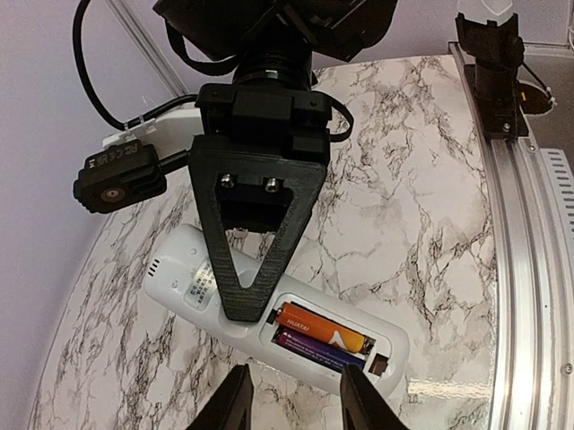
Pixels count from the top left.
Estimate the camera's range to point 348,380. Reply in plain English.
From the lens, point 348,380 is about 8.0 cm away.
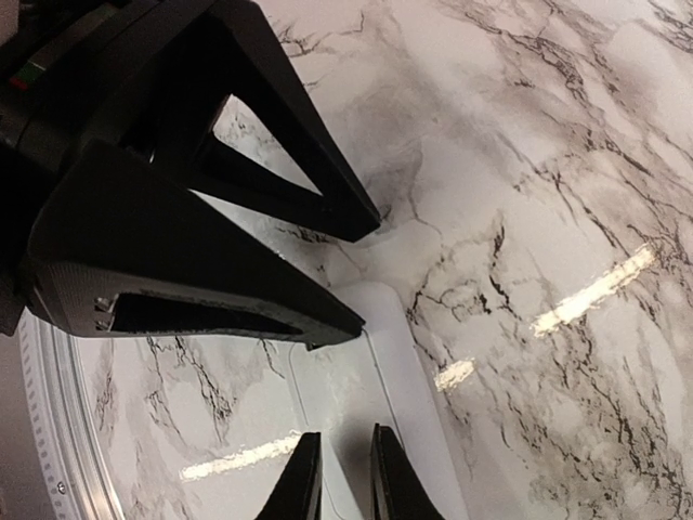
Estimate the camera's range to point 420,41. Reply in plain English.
From the lens, point 420,41 is about 14.3 cm away.
